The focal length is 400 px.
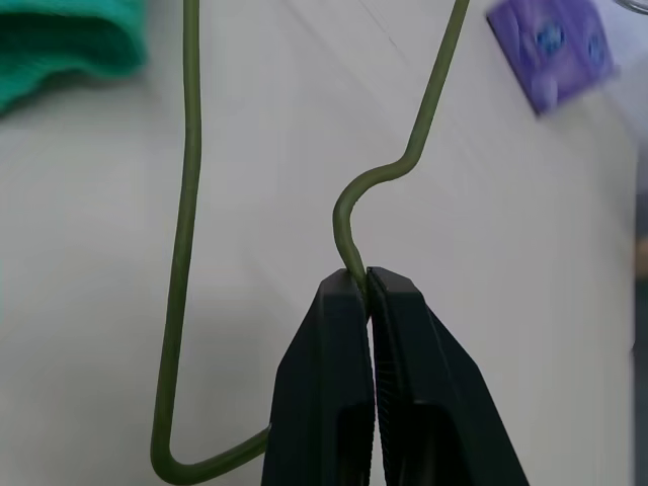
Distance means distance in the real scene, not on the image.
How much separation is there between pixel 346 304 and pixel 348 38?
243 millimetres

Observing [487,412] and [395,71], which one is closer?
[487,412]

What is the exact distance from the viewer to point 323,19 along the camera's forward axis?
255 millimetres

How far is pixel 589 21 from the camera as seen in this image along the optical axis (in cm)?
37.7

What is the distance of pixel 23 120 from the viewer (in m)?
0.130

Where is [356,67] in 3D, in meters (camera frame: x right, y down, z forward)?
(0.025, -0.116, 0.262)

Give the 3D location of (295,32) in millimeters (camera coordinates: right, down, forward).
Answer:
(-14, -123, 233)

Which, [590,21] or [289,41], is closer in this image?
[289,41]

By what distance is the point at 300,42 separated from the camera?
0.766 feet

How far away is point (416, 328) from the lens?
0.070 metres

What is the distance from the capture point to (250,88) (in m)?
0.197

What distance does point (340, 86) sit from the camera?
24.6cm

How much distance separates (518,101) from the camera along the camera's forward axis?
1.421 feet

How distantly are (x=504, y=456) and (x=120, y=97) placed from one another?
16.3 centimetres

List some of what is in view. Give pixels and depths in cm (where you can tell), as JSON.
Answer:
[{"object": "wire hanger", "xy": [186, 203]}, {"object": "shorts", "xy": [60, 46], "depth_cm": 13.3}]

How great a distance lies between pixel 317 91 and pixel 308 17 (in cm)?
5.4

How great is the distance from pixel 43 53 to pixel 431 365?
153 mm

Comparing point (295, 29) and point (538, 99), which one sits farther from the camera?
point (538, 99)
